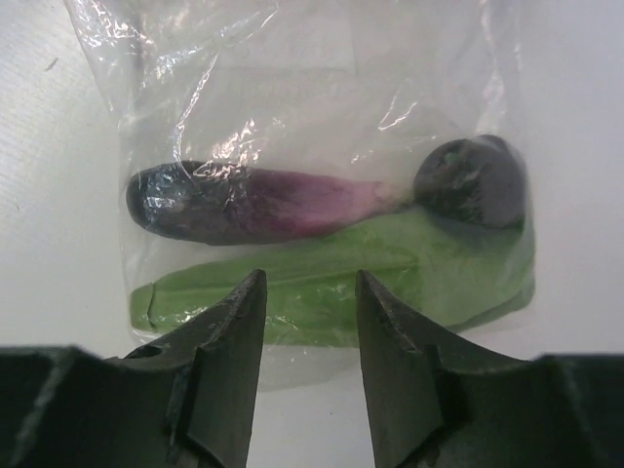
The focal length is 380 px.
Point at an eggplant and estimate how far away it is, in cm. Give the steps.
Pixel: (215, 204)
Edges: (126, 197), (374, 215)
Size in pixels = √((374 − 126)² + (215 − 197)²) = 249 px
Real size ≈ 13.2 cm
Depth = focal length × real size ÷ size in pixels = 380 × 13.2 ÷ 249 = 20.1 cm
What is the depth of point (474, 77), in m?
0.254
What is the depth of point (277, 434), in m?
0.263
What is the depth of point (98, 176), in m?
0.202
